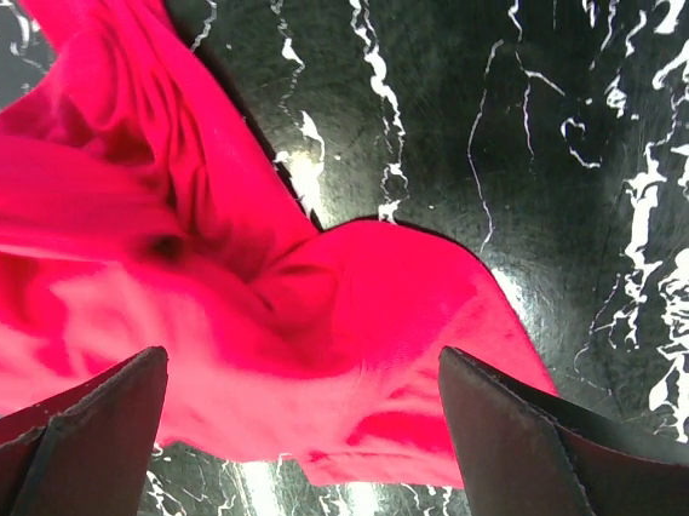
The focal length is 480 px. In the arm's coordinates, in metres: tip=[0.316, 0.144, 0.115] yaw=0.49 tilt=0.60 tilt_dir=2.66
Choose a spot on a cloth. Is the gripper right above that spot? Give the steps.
Cloth: pixel (116, 221)
Spot straight below the gripper: (371, 269)
Error right in the image ≈ -0.108 m
Error up in the image ≈ 0.026 m
Image right, in the arm's axes = (cos(yaw), sin(yaw)) = (cos(0.49), sin(0.49)) = (0.882, 0.471)
Image up, in the arm's axes = (-sin(yaw), cos(yaw)) = (-0.471, 0.882)
Move = error right × image right + error up × image up = -0.108 × (0.882, 0.471) + 0.026 × (-0.471, 0.882) = (-0.108, -0.028) m
Target = tip + move = (0.316, 0.144) + (-0.108, -0.028) = (0.208, 0.116) m
Length of the move = √((-0.108)² + (-0.028)²) = 0.112 m
Lined up (within 0.02 m)? 0.112 ≥ 0.02, so no
